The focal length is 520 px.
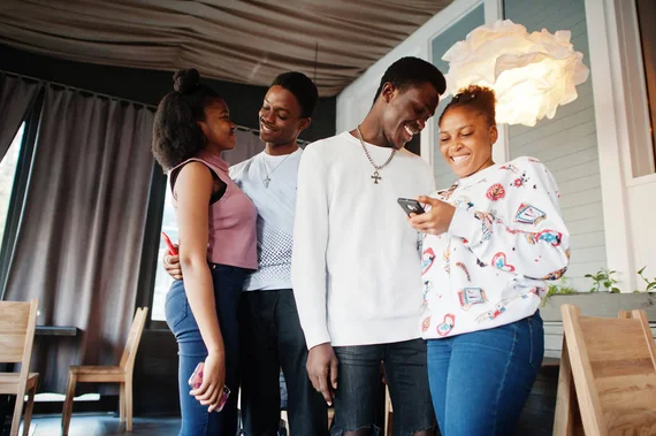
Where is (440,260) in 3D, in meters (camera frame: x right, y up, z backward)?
(0.22, -0.08, -1.03)

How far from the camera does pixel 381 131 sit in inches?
46.5

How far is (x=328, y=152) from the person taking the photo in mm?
1123

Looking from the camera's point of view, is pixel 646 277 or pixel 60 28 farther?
pixel 60 28

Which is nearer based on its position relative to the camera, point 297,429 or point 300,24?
point 297,429

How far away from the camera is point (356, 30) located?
4352 mm

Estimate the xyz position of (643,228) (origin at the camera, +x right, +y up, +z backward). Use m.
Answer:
(1.58, -0.05, -2.60)

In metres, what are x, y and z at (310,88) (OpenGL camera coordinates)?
(-0.05, 0.39, -1.54)

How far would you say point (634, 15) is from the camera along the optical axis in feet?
9.65

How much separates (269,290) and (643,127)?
8.39 ft

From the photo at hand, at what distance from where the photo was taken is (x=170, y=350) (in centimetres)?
459

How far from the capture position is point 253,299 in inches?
46.5

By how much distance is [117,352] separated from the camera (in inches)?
170

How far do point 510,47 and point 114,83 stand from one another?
148 inches

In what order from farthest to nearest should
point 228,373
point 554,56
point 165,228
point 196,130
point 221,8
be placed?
point 165,228 → point 221,8 → point 554,56 → point 196,130 → point 228,373

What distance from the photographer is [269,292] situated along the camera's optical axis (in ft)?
3.85

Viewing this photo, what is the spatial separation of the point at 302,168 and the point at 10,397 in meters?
3.75

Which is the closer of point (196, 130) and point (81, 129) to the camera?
point (196, 130)

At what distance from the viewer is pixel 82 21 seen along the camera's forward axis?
399cm

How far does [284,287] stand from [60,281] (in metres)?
3.73

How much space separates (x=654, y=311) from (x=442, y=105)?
246 centimetres

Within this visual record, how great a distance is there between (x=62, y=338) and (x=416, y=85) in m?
4.01

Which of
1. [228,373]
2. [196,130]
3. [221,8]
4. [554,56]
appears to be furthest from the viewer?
[221,8]
